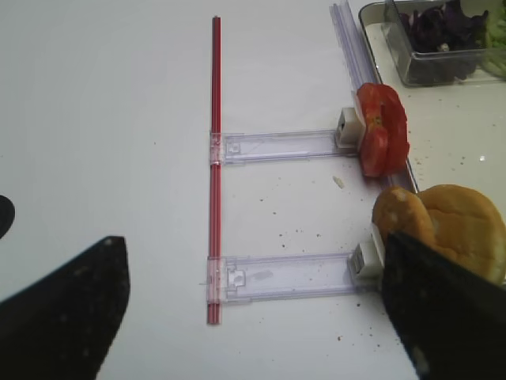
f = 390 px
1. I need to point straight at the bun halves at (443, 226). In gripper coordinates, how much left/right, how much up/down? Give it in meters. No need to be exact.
Right 0.14 meters, then down 0.07 meters.
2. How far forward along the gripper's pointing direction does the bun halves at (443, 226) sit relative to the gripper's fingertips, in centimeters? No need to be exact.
14 centimeters.
